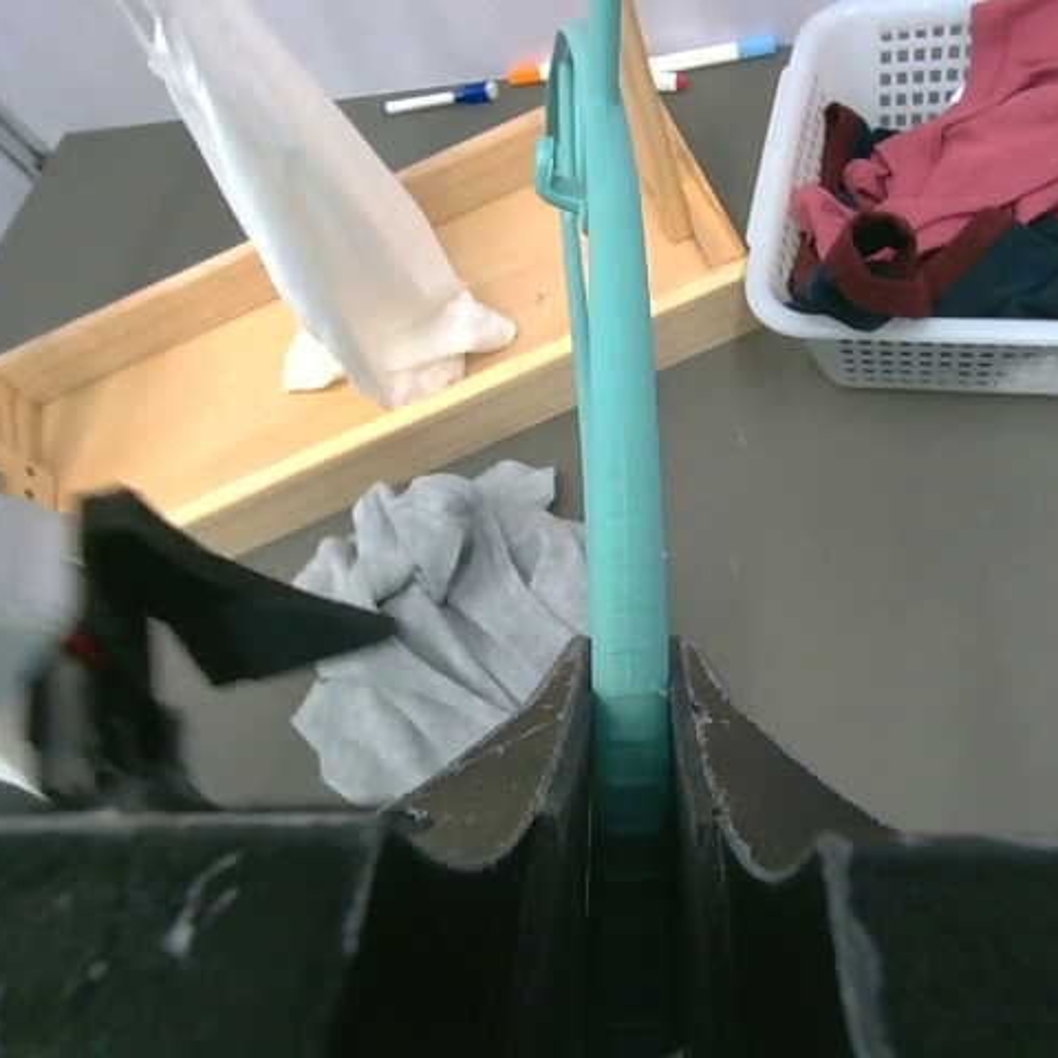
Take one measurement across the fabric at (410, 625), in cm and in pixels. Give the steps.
Real size ≈ 18.2 cm
Edge pixels: (294, 717), (550, 515)
Apparent size = √((550 − 294)² + (717 − 515)²) = 326 px
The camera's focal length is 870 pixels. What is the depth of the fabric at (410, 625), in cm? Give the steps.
Depth = focal length × real size ÷ apparent size = 870 × 18.2 ÷ 326 = 48.6 cm
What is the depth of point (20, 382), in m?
0.672
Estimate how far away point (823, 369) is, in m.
0.521
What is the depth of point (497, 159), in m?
0.654
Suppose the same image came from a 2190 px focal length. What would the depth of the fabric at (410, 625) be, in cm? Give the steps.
Depth = focal length × real size ÷ apparent size = 2190 × 18.2 ÷ 326 = 122.3 cm
